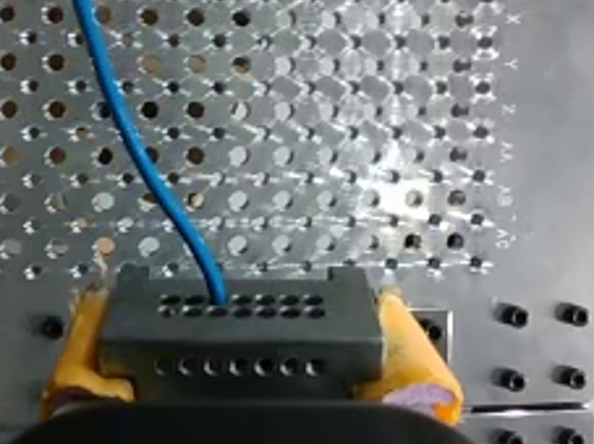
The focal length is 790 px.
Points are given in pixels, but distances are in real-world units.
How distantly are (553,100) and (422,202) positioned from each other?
0.249 feet

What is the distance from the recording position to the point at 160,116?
33.9 centimetres

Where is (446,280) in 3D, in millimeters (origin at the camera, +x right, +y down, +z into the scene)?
(69, 27, 373)

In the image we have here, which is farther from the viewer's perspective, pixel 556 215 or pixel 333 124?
pixel 556 215

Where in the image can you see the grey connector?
(239, 330)

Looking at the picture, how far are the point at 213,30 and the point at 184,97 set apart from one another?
3.2cm

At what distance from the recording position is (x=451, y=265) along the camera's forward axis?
0.372 metres

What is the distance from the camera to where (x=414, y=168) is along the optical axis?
1.192 ft

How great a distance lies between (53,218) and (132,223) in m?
0.034

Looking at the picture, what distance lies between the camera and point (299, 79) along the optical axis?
349 millimetres

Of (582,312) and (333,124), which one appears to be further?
(582,312)

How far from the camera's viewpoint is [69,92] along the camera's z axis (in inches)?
12.98

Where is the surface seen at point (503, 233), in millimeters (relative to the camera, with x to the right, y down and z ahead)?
(95, 5, 375)

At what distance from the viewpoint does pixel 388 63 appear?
355mm

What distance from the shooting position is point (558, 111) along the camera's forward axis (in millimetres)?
373

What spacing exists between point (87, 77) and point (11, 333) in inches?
4.59

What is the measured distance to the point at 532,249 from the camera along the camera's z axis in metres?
0.379

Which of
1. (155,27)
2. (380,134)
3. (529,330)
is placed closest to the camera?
(155,27)
